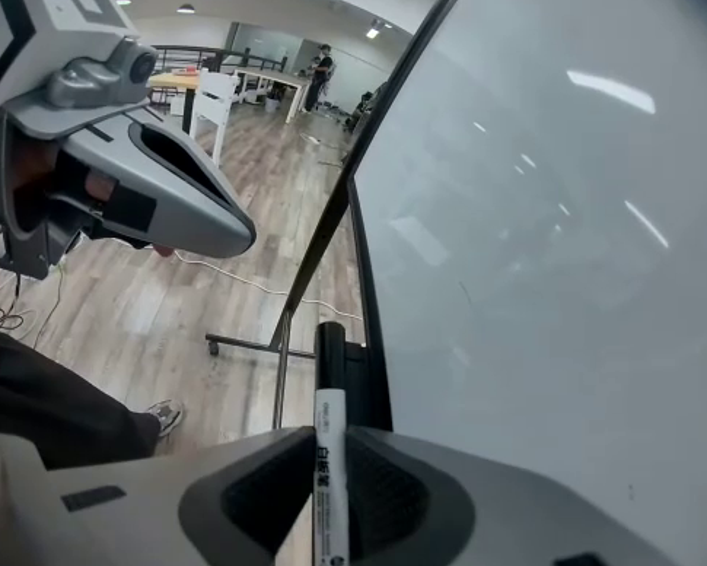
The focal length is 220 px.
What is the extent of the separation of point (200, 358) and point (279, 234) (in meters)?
0.994

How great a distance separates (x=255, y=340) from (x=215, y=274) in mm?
445

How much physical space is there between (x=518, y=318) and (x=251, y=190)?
2034mm

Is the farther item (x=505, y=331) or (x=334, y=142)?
(x=334, y=142)

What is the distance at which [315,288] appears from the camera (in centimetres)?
134.5

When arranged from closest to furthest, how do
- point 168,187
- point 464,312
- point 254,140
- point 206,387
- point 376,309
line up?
point 168,187 → point 464,312 → point 376,309 → point 206,387 → point 254,140

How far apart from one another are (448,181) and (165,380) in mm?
1042

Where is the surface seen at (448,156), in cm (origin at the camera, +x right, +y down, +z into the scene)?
(7.0, -9.4, 15.2)

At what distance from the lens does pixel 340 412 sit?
0.343ft

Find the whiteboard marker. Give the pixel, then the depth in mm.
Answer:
(328, 461), 91 mm

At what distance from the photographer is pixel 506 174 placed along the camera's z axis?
0.337 ft

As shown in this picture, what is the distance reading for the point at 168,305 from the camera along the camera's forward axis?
0.829 meters

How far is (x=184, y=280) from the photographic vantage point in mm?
947

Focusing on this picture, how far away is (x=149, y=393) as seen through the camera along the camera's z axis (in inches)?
22.57

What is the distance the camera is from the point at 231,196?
0.384ft

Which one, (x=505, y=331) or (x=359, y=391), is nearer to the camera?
(x=505, y=331)

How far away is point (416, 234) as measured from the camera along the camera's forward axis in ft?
0.547

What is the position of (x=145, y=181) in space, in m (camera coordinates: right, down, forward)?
(-0.085, -0.047, 0.068)
